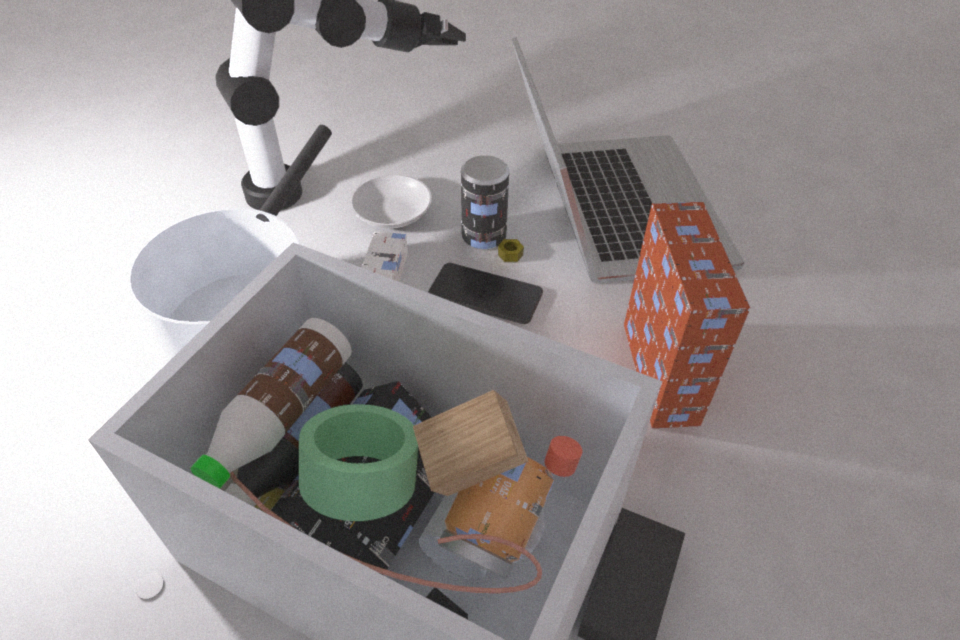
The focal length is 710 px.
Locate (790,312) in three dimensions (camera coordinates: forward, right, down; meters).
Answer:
(0.946, 0.416, -0.010)

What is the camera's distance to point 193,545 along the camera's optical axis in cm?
62.5

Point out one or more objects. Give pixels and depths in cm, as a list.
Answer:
- can (484, 201): 95.6 cm
- laptop (617, 191): 110.0 cm

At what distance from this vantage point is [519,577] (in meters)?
0.697

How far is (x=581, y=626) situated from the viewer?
64.2cm

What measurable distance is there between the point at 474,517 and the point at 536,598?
0.152 m

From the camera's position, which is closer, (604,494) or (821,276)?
(604,494)

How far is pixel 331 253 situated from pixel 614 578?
596 millimetres

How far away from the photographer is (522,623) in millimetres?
668

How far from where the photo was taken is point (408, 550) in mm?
715

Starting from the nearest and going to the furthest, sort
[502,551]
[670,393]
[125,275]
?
[502,551], [670,393], [125,275]

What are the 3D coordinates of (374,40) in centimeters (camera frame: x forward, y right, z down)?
(100.9, -15.1, -39.9)

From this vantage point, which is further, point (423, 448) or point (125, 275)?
point (125, 275)

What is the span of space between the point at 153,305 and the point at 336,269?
0.340 metres

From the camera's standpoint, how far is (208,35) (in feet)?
4.805

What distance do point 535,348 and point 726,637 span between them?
0.332 m

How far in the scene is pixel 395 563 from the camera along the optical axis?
0.706 metres

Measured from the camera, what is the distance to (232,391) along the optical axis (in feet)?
2.215
